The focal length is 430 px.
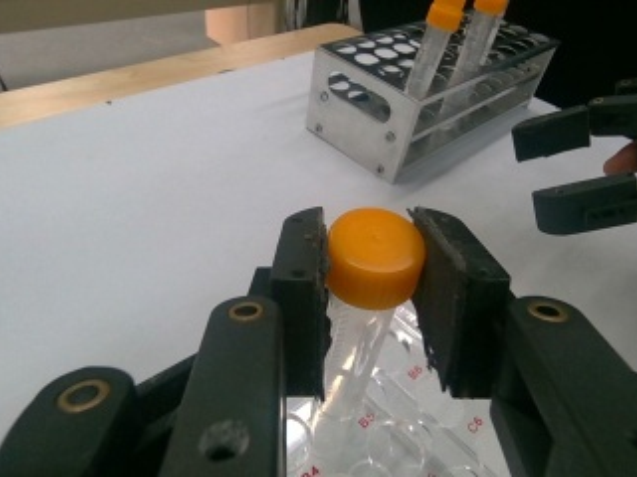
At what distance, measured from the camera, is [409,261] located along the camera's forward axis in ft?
0.306

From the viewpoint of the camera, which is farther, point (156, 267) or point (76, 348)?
point (156, 267)

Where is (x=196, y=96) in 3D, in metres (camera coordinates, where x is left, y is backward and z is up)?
(0.115, -0.407, 0.134)

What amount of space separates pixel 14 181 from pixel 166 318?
0.162 m

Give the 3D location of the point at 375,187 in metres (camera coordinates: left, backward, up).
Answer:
(-0.044, -0.338, 0.040)

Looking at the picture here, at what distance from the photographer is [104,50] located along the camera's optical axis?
1.986m

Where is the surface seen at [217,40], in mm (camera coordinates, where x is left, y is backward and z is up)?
(513, -2206, 1012)

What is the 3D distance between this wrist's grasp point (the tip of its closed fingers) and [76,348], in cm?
17.5

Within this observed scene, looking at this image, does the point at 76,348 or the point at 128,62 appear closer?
the point at 76,348

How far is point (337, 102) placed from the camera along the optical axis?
0.345 meters

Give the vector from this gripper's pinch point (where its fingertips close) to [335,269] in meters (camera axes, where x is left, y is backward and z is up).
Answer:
(0.008, 0.018, -0.005)

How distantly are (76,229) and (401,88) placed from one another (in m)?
0.233

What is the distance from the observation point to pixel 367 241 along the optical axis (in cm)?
9.5

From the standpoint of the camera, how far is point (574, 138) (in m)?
0.246

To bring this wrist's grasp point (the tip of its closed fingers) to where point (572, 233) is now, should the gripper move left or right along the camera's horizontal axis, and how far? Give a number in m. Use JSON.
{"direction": "right", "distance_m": 0.103}

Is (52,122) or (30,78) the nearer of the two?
(52,122)

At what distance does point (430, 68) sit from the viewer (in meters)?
0.292

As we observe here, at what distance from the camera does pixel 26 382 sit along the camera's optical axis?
0.199m

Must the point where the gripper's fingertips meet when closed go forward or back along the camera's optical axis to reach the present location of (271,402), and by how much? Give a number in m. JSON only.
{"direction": "back", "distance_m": 0.059}

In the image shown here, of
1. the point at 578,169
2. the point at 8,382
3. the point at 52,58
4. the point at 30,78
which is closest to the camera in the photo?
the point at 8,382

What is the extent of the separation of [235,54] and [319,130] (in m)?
0.228

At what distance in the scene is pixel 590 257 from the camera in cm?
30.6

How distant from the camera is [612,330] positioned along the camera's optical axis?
0.259 meters

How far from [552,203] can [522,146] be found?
0.083 meters

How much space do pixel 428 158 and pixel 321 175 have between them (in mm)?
97

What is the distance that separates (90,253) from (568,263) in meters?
0.314

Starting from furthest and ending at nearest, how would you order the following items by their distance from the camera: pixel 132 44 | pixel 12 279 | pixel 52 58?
pixel 132 44
pixel 52 58
pixel 12 279
